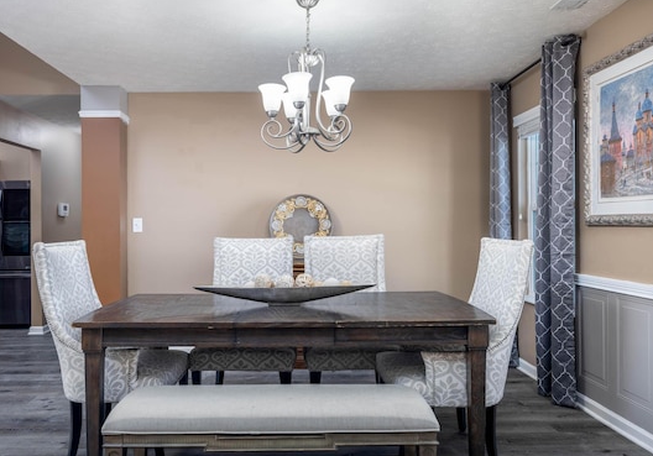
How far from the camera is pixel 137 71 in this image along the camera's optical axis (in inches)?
152

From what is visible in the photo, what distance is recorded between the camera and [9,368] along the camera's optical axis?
4.05 metres

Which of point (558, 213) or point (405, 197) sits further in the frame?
point (405, 197)

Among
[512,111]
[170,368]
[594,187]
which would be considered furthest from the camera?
[512,111]

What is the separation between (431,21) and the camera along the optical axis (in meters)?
2.98

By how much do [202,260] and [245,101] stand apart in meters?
1.47

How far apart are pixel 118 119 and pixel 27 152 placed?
8.44 ft

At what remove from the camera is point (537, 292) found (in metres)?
3.45

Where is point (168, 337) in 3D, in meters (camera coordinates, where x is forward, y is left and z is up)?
(2.10, 0.66, -0.46)

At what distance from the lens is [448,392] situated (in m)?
2.26

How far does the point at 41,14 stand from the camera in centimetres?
281

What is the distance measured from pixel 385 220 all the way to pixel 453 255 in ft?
2.25

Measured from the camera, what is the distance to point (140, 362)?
2.44 metres

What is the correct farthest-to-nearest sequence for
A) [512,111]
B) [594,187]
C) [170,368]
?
1. [512,111]
2. [594,187]
3. [170,368]

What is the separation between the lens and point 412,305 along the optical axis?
250 centimetres

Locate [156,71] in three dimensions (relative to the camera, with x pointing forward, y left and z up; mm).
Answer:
(3859, 1303, 1202)

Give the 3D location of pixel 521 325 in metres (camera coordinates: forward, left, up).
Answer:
(4.18, -1.59, -0.80)

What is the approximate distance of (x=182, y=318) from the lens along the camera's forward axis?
2.15m

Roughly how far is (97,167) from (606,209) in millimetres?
3830

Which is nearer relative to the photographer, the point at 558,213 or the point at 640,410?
the point at 640,410

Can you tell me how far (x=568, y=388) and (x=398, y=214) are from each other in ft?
6.45

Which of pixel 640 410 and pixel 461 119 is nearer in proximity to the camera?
pixel 640 410

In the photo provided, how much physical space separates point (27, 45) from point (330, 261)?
8.00 feet
